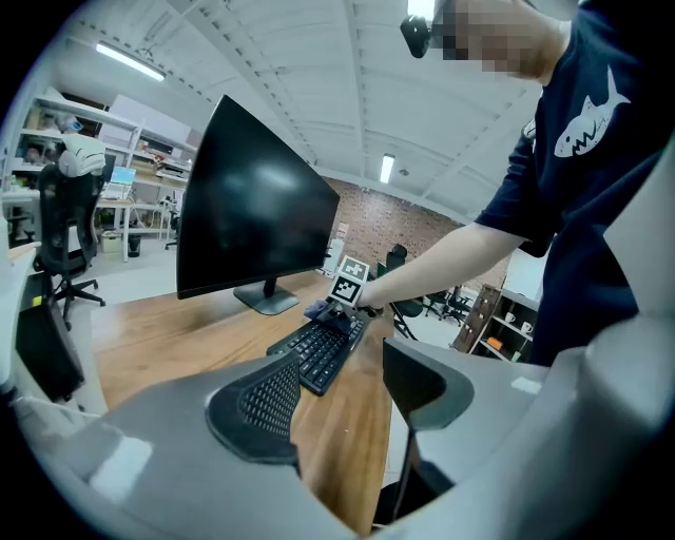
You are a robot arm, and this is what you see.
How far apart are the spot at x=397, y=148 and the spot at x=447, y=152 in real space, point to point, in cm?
91.6cm.
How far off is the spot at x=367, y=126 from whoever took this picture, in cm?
213.6cm.
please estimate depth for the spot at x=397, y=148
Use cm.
246.9cm.
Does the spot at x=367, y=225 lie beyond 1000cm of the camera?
Nope.
